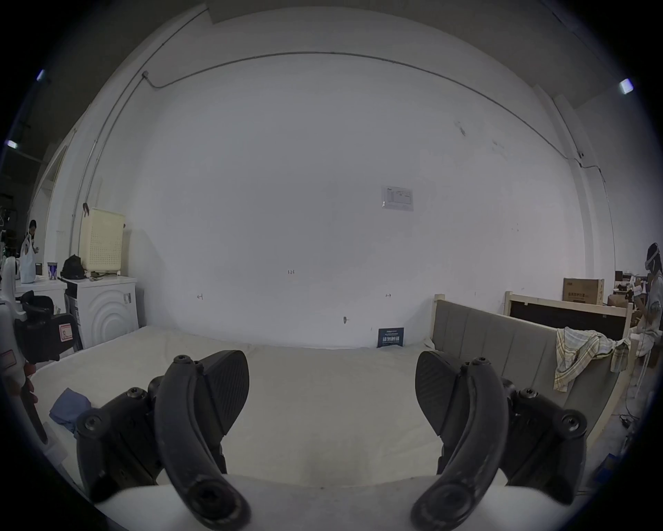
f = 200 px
distance camera point (381,273) Estimated at 47.3 inches.
Let me know the depth of point (279,106). 46.4 inches, roughly.
Estimate the camera's range to point (365,343). It's about 46.6 inches away.
Estimate depth: point (284,351). About 40.9 inches.
i need the depth for point (269,221) It's roughly 46.1 inches from the lens.
